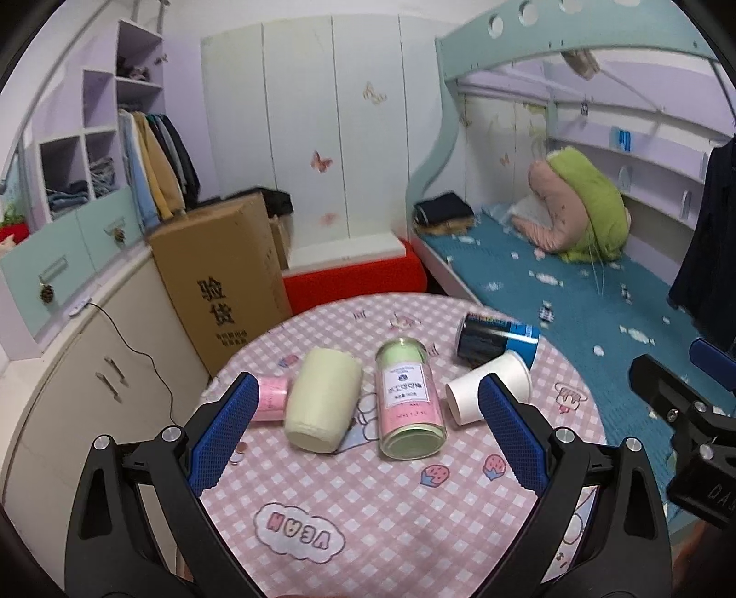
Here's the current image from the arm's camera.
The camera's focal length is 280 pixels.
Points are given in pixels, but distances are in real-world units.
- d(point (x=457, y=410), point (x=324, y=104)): 1.65 meters
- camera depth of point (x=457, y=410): 0.29 meters
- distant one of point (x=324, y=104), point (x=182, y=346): point (x=324, y=104)
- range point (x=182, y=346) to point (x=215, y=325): 0.20 meters
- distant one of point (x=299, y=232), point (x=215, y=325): point (x=299, y=232)
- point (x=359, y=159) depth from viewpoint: 1.54 meters
